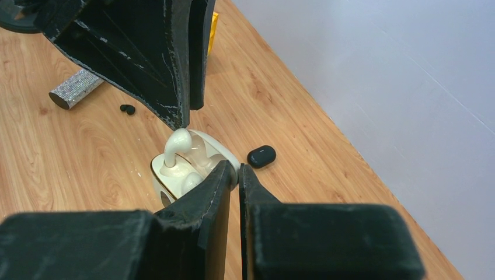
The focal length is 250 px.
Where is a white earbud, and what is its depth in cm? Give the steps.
Position in the image: (179, 142)
Opposite edges: (164, 158), (189, 133)
Apparent size = √((189 − 164)² + (158 − 133)²) = 35 px
Physical size ≈ 2.1 cm
Depth = focal length × physical size / apparent size = 250 × 2.1 / 35 = 15.0 cm
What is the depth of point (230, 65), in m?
0.656
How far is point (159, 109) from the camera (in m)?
0.151
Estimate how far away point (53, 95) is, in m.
0.420
